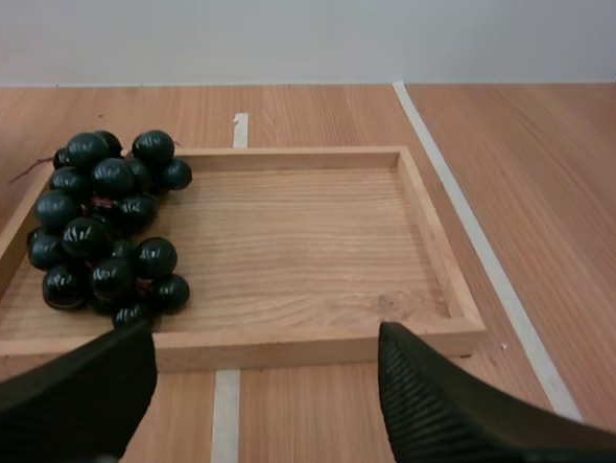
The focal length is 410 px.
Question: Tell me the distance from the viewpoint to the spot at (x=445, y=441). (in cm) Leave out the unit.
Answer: 7.0

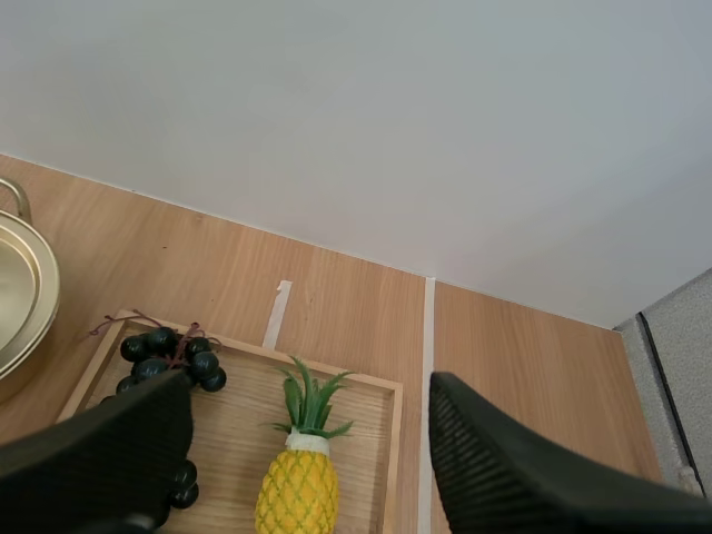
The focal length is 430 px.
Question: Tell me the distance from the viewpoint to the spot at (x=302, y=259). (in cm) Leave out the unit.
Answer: 48.4

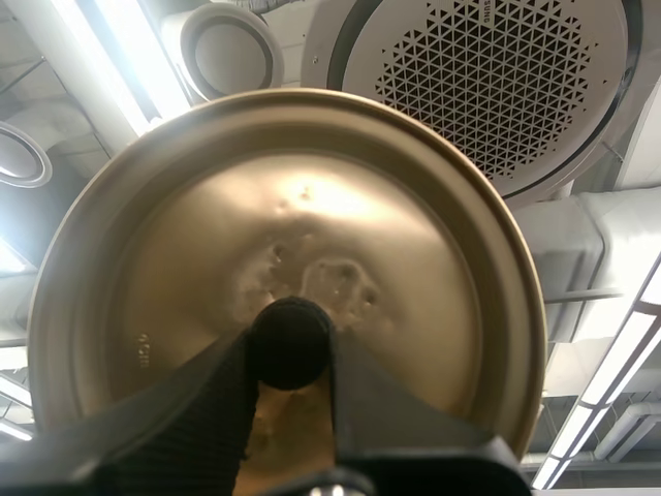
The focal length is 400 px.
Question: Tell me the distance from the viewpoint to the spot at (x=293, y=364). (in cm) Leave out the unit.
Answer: 12.3

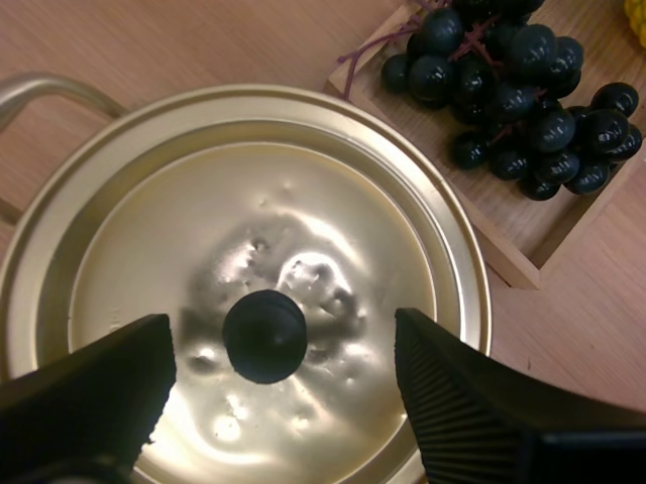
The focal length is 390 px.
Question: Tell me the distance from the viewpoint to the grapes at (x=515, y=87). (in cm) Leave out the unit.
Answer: 17.9

